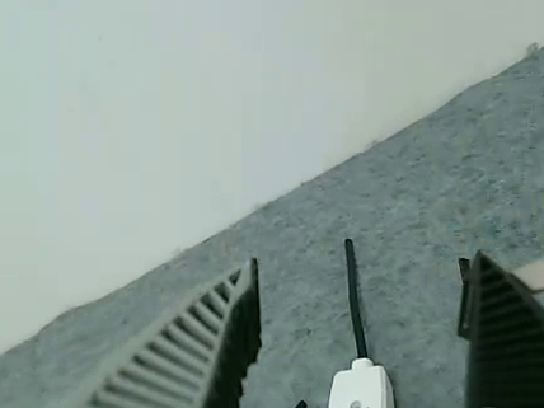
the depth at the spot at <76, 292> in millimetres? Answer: about 507 mm
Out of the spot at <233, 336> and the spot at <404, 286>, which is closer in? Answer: the spot at <233, 336>
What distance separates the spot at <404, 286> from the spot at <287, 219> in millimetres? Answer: about 151 mm
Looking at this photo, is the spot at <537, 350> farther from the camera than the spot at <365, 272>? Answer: no
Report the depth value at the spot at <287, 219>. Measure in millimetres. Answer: about 487 mm
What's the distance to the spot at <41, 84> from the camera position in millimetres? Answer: about 436 mm
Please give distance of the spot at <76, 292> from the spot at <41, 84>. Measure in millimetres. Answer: about 178 mm
